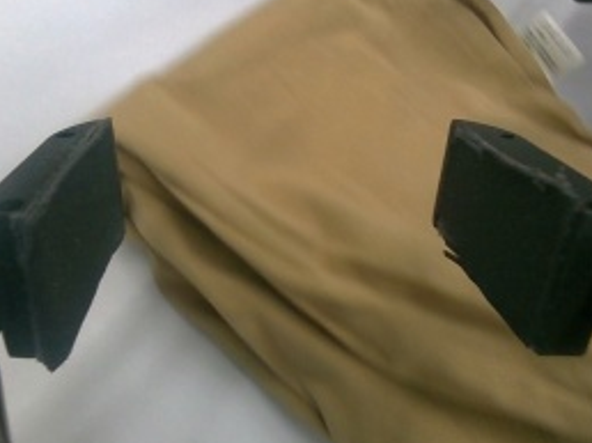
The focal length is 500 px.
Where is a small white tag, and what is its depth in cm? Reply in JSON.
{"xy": [549, 44], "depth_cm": 21.1}
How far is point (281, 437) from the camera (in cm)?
14.0
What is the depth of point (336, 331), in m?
0.139
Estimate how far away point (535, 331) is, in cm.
8.0
